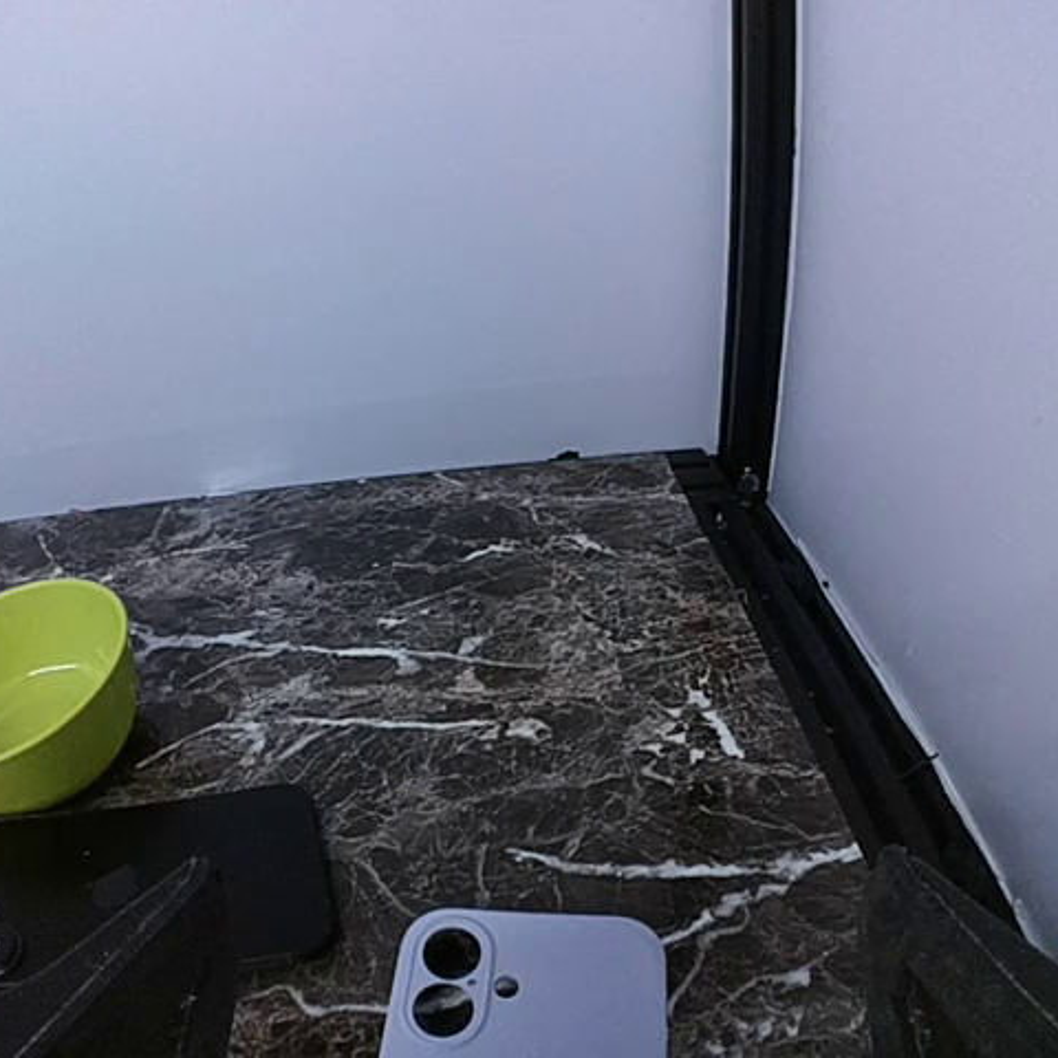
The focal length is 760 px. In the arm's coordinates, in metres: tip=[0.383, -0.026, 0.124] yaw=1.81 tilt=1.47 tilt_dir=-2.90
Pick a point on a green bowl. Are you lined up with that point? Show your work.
Green bowl: pixel (12, 706)
Where the gripper would land if it went straight down: below the picture
Offset right in the picture ≈ -0.240 m
Offset up in the picture ≈ 0.136 m
Picture right, in the arm's axes = (cos(yaw), sin(yaw)) = (cos(1.81), sin(1.81)) = (-0.237, 0.972)
Picture up, in the arm's axes = (-sin(yaw), cos(yaw)) = (-0.972, -0.237)
Move = offset right · picture right + offset up · picture up = -0.240 · (-0.237, 0.972) + 0.136 · (-0.972, -0.237) = (-0.075, -0.266) m
New position = tip + move = (0.383, -0.026) + (-0.075, -0.266) = (0.308, -0.292) m
Distance to move = √((-0.075)² + (-0.266)²) = 0.276 m
Lined up (within 0.02 m)? 0.276 ≥ 0.02, so no
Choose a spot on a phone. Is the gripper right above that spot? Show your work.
Phone: pixel (488, 981)
Where the gripper would land if it went straight down: below the picture
Offset right in the picture ≈ -0.021 m
Offset up in the picture ≈ 0.038 m
Picture right, in the arm's axes = (cos(yaw), sin(yaw)) = (cos(1.81), sin(1.81)) = (-0.237, 0.972)
Picture up, in the arm's axes = (-sin(yaw), cos(yaw)) = (-0.972, -0.237)
Move = offset right · picture right + offset up · picture up = -0.021 · (-0.237, 0.972) + 0.038 · (-0.972, -0.237) = (-0.032, -0.029) m
New position = tip + move = (0.383, -0.026) + (-0.032, -0.029) = (0.351, -0.055) m
Distance to move = √((-0.032)² + (-0.029)²) = 0.043 m
Lined up (within 0.02 m)? 0.043 ≥ 0.02, so no
